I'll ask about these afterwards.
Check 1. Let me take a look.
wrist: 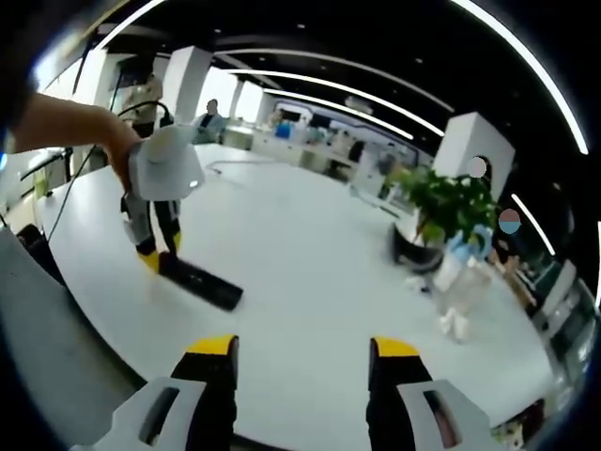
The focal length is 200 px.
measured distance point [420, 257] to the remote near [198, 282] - 51.5 cm
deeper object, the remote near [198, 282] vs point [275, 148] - Point [275, 148]
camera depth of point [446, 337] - 28.6 cm
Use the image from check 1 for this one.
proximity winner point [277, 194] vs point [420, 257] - Point [420, 257]
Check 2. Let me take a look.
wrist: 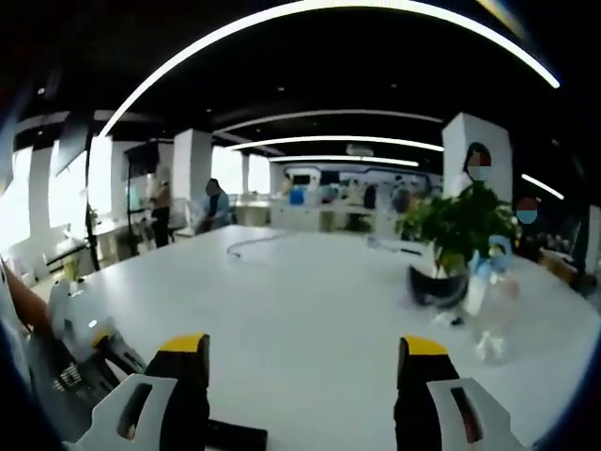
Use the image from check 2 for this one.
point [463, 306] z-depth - 33.3 cm
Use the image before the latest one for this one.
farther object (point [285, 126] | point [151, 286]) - Point [285, 126]
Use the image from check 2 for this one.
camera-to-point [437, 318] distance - 34.1 cm
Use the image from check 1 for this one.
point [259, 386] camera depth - 16.4 cm
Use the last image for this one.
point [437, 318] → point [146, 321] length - 64.0 cm
